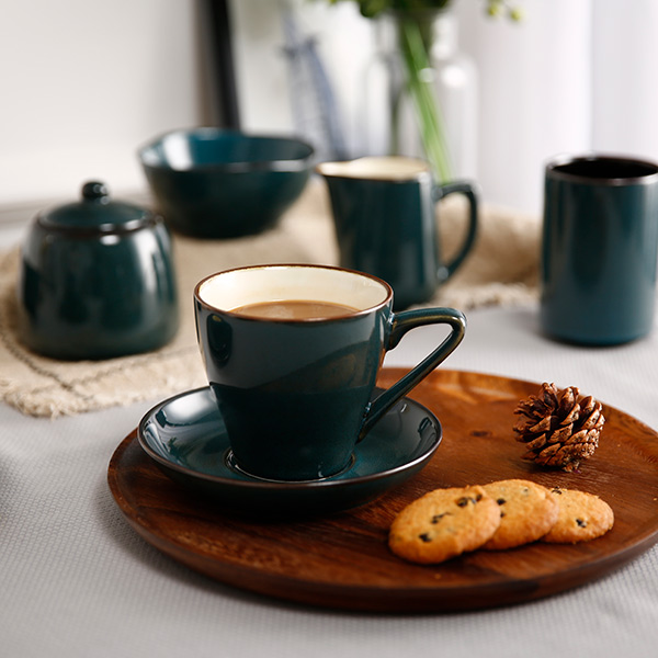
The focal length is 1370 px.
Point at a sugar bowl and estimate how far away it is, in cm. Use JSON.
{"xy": [97, 280], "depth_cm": 81.3}
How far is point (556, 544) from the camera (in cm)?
59.8
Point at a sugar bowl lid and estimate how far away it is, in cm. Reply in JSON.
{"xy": [95, 213], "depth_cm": 81.8}
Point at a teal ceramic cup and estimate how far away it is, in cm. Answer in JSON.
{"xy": [304, 364], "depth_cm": 61.3}
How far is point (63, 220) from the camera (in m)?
0.814
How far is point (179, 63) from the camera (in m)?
1.199
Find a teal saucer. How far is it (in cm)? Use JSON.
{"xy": [236, 490], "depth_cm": 60.3}
